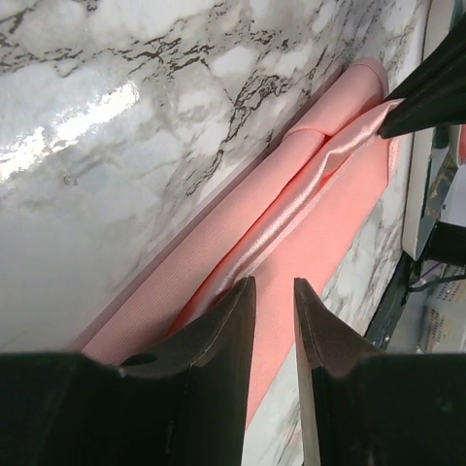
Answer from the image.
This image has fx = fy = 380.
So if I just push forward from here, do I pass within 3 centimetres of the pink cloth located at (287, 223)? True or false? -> true
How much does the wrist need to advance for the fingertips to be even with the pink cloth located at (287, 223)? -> 22 millimetres
